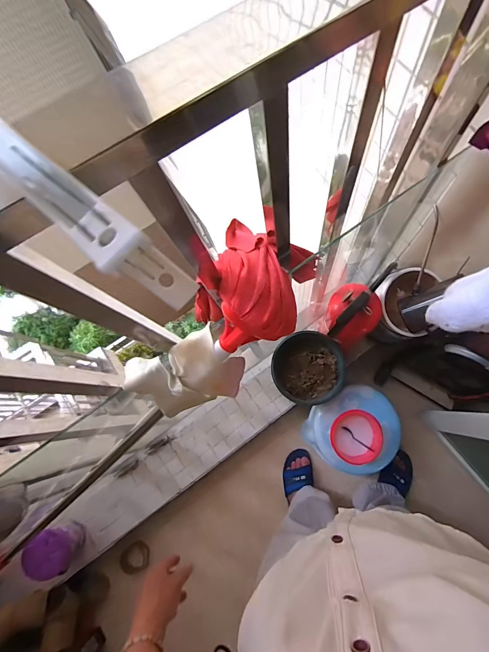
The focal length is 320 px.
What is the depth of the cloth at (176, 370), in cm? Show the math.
Edge pixels: (123, 386), (244, 359)
Physical size: about 21.0 cm
Apparent size = sqrt((244 - 123)^2 + (386 - 359)^2) = 124 px
Distance = focal length * physical size / apparent size = 320 * 21.0 / 124 = 54.2 cm
